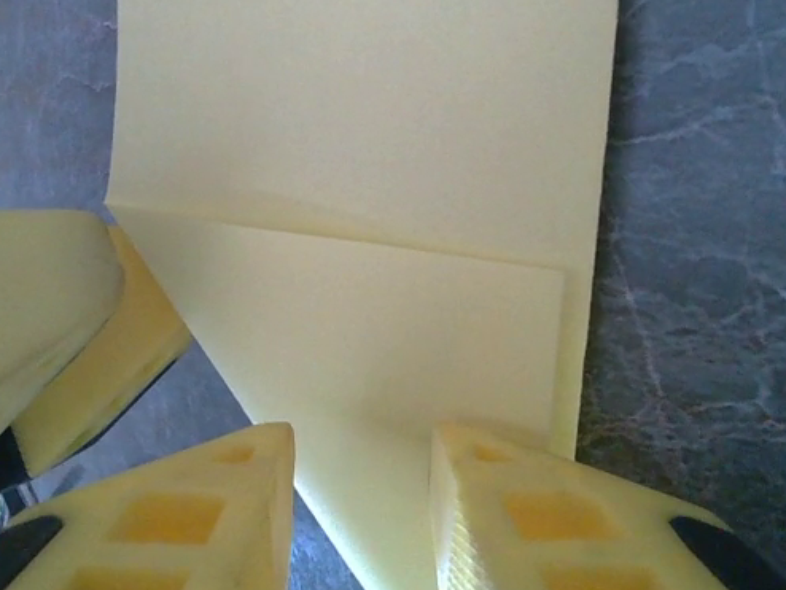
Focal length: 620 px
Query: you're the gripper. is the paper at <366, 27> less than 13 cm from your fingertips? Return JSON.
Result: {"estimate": true}
